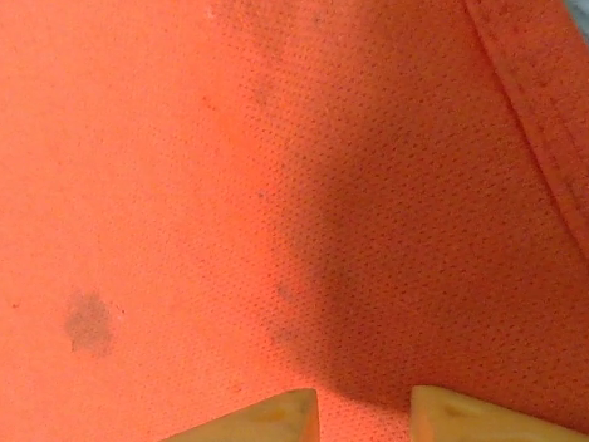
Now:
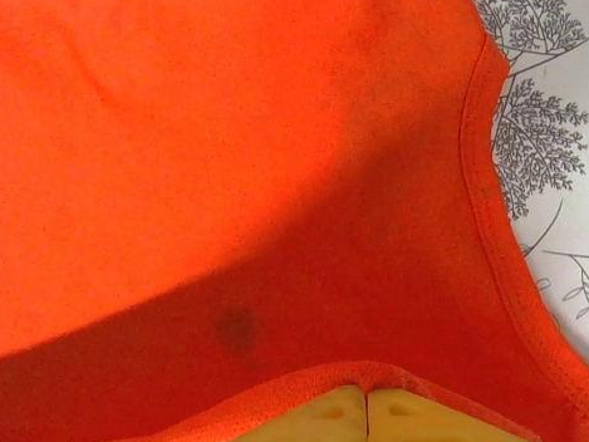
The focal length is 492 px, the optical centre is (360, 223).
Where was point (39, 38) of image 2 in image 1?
out of view
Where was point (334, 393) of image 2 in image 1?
on the gripper
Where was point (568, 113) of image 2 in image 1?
out of view
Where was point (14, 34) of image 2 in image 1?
out of view
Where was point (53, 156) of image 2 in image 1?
out of view
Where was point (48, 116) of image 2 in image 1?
out of view
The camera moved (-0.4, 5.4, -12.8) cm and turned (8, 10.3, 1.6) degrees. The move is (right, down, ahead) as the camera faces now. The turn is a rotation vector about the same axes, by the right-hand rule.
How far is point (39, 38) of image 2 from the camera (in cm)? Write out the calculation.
Same point in image 1: out of view, so can't triangulate
Depth ≈ 24.5 cm
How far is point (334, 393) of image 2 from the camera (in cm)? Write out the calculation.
Same point in image 1: it moves with the camera, so can't triangulate
Depth ≈ 8.6 cm
